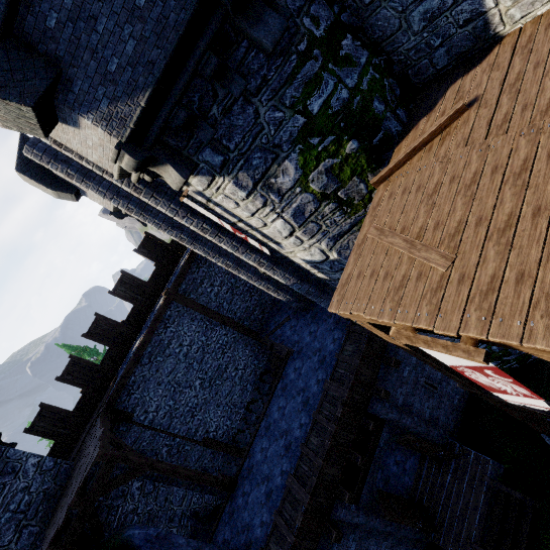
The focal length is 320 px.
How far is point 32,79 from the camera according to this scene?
4944 millimetres

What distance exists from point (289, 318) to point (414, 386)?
563cm

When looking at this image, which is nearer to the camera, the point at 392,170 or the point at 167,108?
the point at 167,108

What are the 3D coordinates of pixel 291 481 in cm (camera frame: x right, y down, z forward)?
(48, 620, 1010)

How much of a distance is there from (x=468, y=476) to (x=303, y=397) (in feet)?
19.1

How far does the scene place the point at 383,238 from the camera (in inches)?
220

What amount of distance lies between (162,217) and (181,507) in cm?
1133

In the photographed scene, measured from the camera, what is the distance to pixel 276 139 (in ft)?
21.2

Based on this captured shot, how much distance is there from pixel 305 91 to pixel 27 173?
9917mm

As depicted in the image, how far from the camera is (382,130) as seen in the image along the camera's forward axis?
6.68 m

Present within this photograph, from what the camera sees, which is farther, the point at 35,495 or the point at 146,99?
the point at 35,495

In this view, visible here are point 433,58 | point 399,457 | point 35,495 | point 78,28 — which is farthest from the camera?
point 399,457

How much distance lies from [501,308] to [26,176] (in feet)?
43.5

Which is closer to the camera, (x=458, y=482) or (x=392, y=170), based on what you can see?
(x=392, y=170)

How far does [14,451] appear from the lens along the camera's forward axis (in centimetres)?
1095

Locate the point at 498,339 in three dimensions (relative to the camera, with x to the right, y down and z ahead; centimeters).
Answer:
(230, 66, 340)

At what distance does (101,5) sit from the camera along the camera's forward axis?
15.2 feet

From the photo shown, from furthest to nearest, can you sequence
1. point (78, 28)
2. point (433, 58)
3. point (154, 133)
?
point (433, 58)
point (154, 133)
point (78, 28)

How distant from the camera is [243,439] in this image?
16089 millimetres

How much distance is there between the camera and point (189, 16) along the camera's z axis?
4744 millimetres

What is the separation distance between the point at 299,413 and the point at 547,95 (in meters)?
10.4

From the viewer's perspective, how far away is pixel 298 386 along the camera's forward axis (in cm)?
1205

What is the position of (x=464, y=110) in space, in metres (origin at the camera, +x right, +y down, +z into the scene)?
(3.27, -2.84, 5.43)
